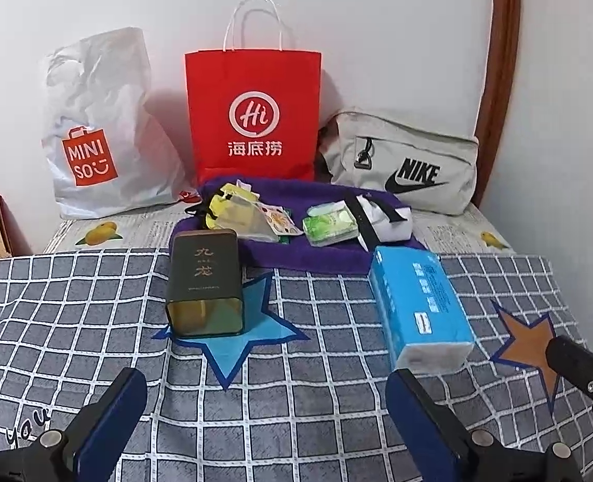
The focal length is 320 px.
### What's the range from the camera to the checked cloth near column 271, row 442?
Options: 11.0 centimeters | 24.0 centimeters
24.0 centimeters

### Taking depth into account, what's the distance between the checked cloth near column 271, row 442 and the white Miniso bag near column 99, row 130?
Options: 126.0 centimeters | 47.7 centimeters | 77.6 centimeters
47.7 centimeters

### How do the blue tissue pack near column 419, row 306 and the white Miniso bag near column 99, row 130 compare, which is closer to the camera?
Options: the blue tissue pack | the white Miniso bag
the blue tissue pack

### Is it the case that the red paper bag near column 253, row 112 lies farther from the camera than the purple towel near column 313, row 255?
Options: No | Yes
Yes

